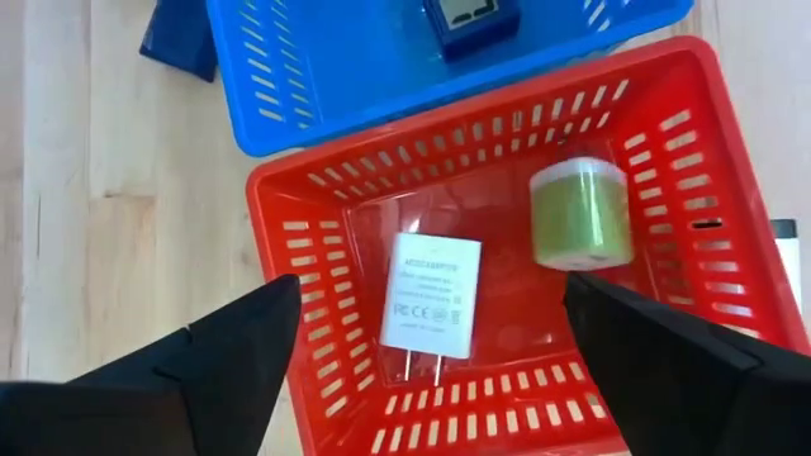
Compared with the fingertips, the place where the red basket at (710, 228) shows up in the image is higher.
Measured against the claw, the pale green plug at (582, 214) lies right.
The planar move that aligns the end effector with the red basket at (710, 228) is 9 centimeters right and 1 centimeter up.
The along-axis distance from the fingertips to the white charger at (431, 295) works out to 5 centimeters.
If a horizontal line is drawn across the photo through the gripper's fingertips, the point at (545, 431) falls below it.
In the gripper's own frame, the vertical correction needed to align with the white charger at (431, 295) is 3 centimeters down.
